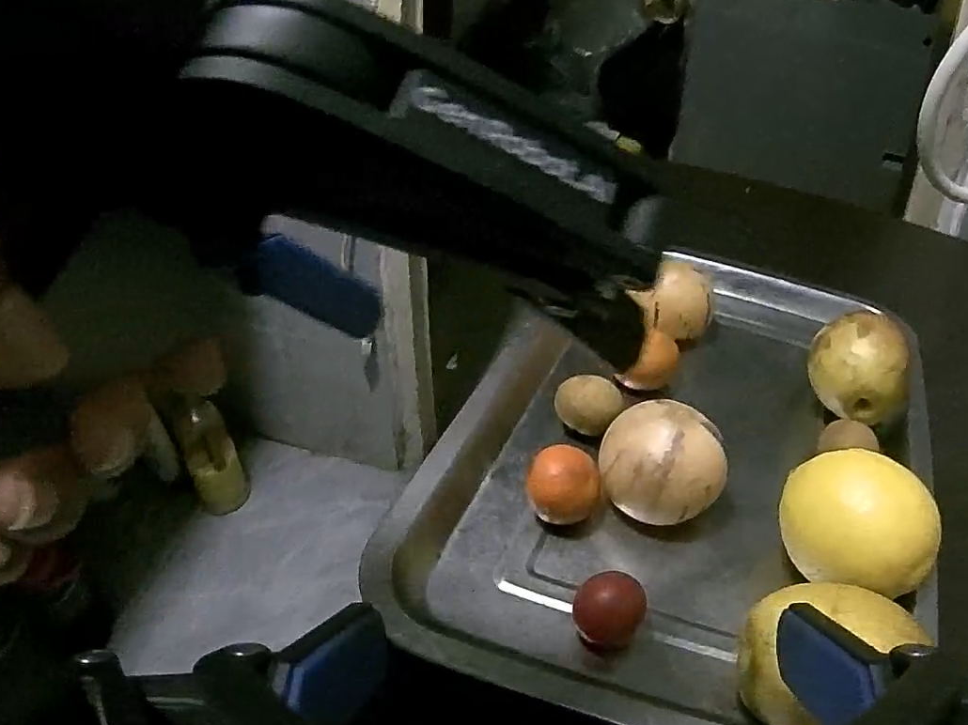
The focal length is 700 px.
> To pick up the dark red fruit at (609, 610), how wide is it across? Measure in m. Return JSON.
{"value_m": 0.025}
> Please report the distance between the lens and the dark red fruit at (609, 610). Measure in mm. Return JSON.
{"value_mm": 228}
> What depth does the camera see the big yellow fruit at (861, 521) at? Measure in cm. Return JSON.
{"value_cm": 23.0}
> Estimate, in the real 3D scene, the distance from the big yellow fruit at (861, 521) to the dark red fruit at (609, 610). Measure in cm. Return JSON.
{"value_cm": 9.2}
